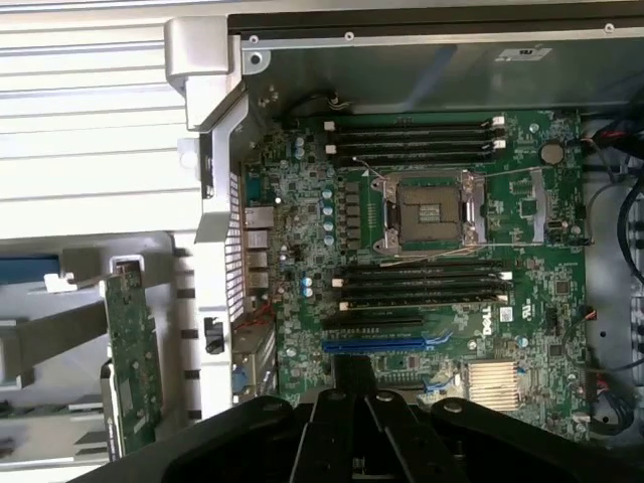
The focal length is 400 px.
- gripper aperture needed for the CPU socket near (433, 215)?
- about 85 mm
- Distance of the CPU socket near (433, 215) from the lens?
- about 355 mm
